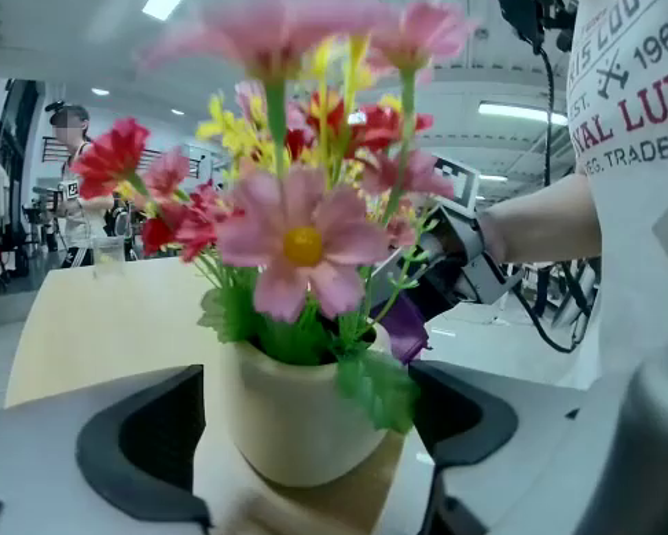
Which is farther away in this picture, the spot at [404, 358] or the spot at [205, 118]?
The spot at [205, 118].
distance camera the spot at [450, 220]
18.5 centimetres.
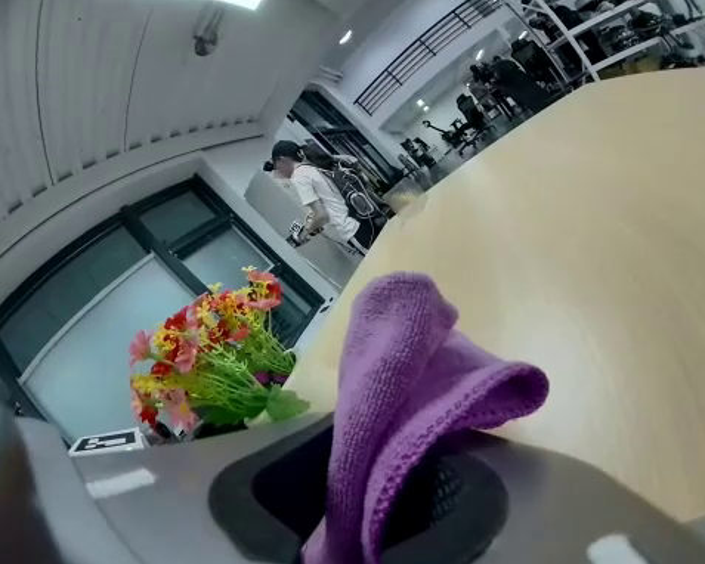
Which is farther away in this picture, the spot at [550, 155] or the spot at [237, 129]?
The spot at [237, 129].
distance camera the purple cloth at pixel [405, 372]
7.4 centimetres.
